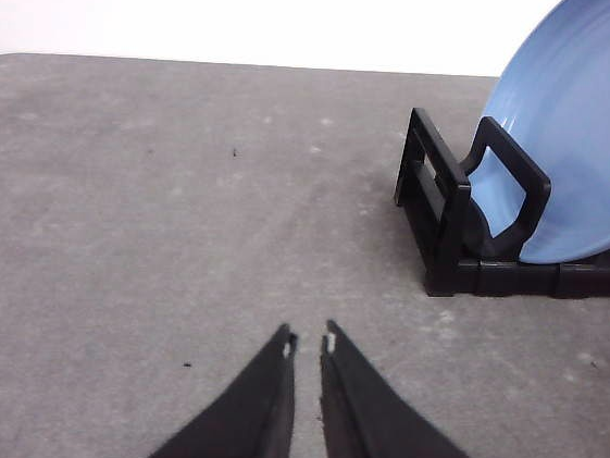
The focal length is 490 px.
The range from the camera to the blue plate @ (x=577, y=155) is 32.6 cm.
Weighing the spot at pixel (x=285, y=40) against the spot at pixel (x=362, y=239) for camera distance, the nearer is the spot at pixel (x=362, y=239).
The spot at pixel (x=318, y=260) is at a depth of 33.4 cm.
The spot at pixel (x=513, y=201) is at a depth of 34.0 cm.
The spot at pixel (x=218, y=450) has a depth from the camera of 7.4 cm.
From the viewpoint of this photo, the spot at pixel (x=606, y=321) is 30.2 cm away.
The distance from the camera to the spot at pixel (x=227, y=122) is 52.4 cm.
